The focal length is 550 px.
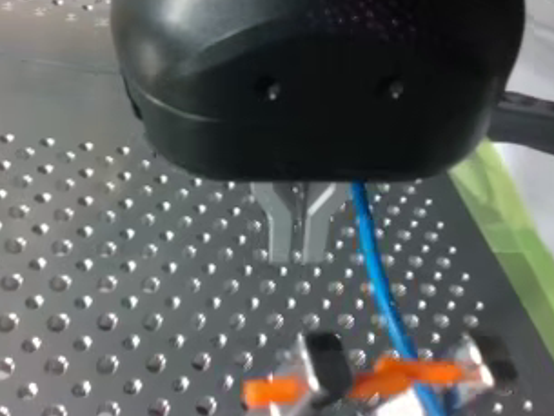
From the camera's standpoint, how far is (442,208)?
375 millimetres

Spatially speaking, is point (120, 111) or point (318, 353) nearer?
point (318, 353)

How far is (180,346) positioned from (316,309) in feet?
0.25

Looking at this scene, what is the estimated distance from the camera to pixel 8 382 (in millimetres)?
209

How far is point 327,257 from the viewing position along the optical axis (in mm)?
312

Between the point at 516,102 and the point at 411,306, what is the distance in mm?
300

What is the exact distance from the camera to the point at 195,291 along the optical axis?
267mm

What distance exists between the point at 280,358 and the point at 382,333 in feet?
0.20

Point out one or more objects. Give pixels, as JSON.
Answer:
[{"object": "orange-tabbed fork clip", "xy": [375, 378]}]

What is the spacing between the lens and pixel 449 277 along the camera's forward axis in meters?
0.33

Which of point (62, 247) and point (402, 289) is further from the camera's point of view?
point (402, 289)

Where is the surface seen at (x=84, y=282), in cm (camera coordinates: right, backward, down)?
(-8.8, -24.9, 3.4)

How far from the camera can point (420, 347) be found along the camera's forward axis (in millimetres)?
290

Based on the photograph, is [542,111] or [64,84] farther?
[542,111]

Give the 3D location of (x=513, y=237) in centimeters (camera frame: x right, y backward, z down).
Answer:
(15.9, -38.0, 2.0)

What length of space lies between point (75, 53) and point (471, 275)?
285 millimetres

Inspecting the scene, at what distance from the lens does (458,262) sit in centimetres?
34.4

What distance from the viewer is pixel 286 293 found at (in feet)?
0.93
